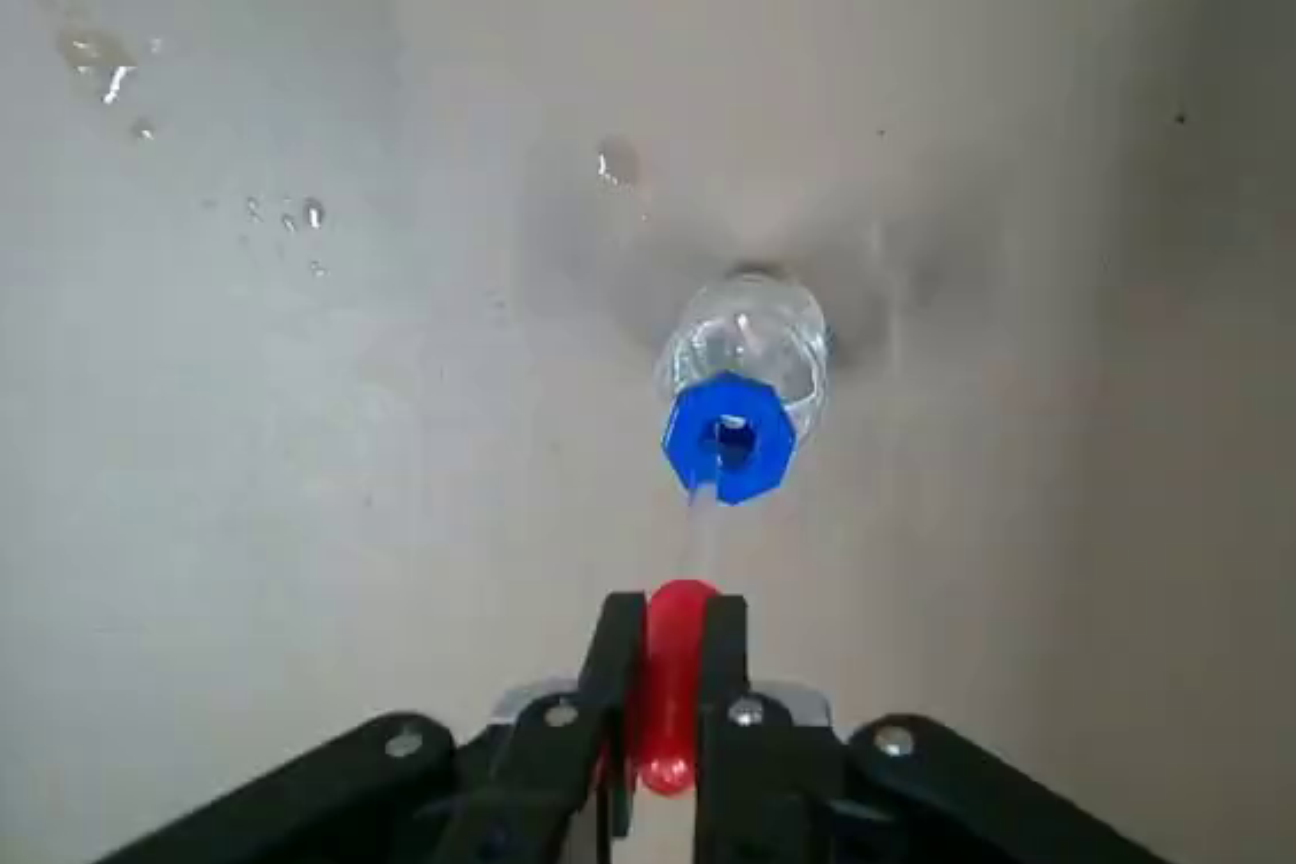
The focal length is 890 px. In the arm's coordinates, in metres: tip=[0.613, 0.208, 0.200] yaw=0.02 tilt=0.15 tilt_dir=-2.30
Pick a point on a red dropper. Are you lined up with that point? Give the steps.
Red dropper: at (673, 654)
Going straight down, the gripper lands at: (733, 448)
Error right in the picture ≈ 0.001 m
Error up in the picture ≈ 0.004 m
Picture right, in the arm's axes = (cos(yaw), sin(yaw)) = (cos(0.02), sin(0.02)) = (1.000, 0.020)
Picture up, in the arm's axes = (-sin(yaw), cos(yaw)) = (-0.020, 1.000)
Move = error right * picture right + error up * picture up = 0.001 * (1.000, 0.020) + 0.004 * (-0.020, 1.000) = (0.001, 0.004) m
Target = tip + move = (0.613, 0.208) + (0.001, 0.004) = (0.614, 0.212) m
Length of the move = sqrt(0.001^2 + 0.004^2) = 0.004 m
Lined up (within 0.02 m)? 0.004 < 0.02, so yes
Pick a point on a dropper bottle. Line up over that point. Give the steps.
Dropper bottle: at (742, 374)
Going straight down, the gripper lands at: (733, 448)
Error right in the picture ≈ 0.001 m
Error up in the picture ≈ 0.019 m
Picture right, in the arm's axes = (cos(yaw), sin(yaw)) = (cos(0.02), sin(0.02)) = (1.000, 0.020)
Picture up, in the arm's axes = (-sin(yaw), cos(yaw)) = (-0.020, 1.000)
Move = error right * picture right + error up * picture up = 0.001 * (1.000, 0.020) + 0.019 * (-0.020, 1.000) = (0.001, 0.019) m
Target = tip + move = (0.613, 0.208) + (0.001, 0.019) = (0.614, 0.227) m
Length of the move = sqrt(0.001^2 + 0.019^2) = 0.019 m
Lined up to begin with (within 0.02 m)? 0.019 < 0.02, so yes
